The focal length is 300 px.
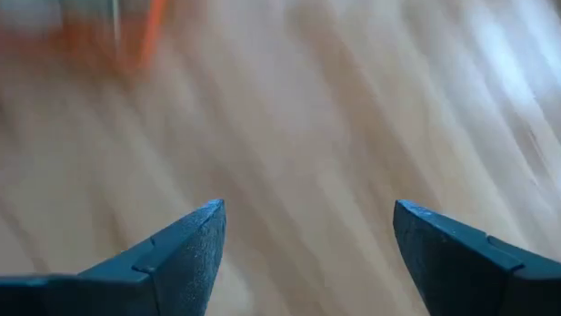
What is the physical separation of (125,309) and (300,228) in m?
0.18

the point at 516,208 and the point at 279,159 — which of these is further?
the point at 516,208

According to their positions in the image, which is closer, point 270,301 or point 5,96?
point 5,96

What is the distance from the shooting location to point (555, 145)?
30.2 cm

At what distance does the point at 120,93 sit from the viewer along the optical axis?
18.9 centimetres

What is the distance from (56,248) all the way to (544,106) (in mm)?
438

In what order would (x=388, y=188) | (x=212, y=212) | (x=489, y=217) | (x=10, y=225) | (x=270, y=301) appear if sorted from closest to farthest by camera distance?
(x=212, y=212), (x=10, y=225), (x=270, y=301), (x=388, y=188), (x=489, y=217)

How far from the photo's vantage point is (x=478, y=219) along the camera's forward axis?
0.894 feet

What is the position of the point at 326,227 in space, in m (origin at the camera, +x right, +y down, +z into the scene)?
(0.036, 0.054, 0.229)

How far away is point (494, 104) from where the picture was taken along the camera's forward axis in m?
0.28

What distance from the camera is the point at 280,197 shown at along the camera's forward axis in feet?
0.72

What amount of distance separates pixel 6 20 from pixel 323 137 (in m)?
0.20

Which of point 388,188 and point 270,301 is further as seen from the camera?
point 388,188

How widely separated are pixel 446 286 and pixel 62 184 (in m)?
0.20

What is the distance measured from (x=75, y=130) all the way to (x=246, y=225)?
124mm

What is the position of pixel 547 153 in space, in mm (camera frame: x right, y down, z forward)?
(278, -5, 299)

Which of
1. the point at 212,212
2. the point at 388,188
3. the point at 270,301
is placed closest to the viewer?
the point at 212,212

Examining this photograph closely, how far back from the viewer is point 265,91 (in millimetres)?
215

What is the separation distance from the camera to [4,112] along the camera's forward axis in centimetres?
17.2

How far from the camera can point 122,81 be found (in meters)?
0.19

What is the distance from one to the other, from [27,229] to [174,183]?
85 millimetres

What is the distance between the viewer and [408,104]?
25.1 cm

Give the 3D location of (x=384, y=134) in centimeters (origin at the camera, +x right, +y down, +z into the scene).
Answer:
(8.6, -2.0, 24.4)
